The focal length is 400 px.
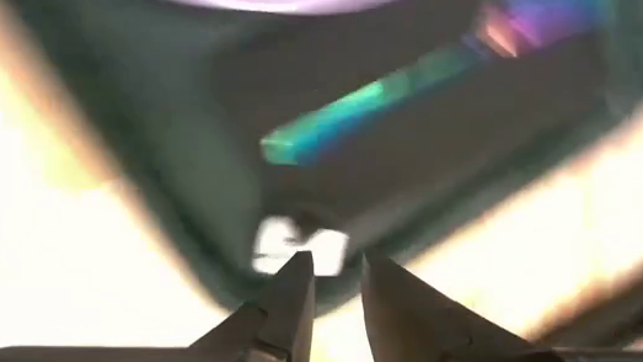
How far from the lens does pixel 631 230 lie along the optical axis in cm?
35.7

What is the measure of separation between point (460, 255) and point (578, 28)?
0.541 feet

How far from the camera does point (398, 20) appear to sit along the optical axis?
220mm

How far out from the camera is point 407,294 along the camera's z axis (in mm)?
78

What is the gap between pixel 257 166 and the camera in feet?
0.72

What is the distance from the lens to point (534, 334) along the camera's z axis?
0.36 meters

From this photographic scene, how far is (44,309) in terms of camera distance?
8.23 inches

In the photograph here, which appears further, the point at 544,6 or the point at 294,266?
the point at 544,6

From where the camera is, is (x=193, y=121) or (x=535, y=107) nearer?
(x=193, y=121)

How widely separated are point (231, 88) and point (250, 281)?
111 mm

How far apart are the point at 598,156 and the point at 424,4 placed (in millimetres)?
193

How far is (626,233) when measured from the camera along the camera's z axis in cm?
35.6

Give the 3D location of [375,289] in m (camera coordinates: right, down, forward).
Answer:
(0.012, 0.024, 0.089)

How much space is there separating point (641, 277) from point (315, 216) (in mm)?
345

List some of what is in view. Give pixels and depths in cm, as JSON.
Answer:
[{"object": "shiny iridescent strip", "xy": [397, 90], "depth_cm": 23.3}]

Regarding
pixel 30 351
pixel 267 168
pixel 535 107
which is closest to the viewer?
pixel 30 351

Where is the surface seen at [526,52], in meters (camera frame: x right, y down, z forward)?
(0.125, -0.078, 0.254)

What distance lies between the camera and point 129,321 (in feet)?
0.75
